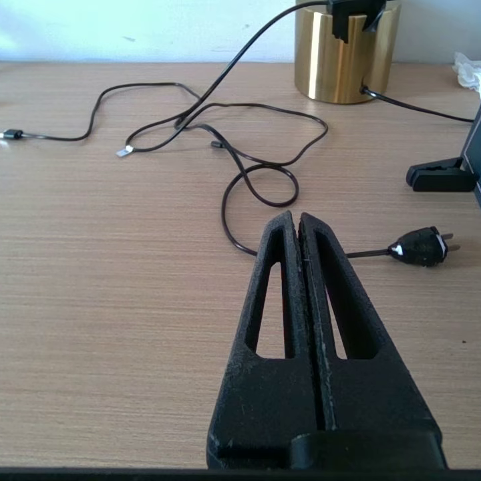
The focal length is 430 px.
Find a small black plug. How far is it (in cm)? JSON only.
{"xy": [420, 248], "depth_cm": 33.2}
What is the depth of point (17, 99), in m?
0.538
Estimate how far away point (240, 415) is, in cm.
7.0
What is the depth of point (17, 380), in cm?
28.4
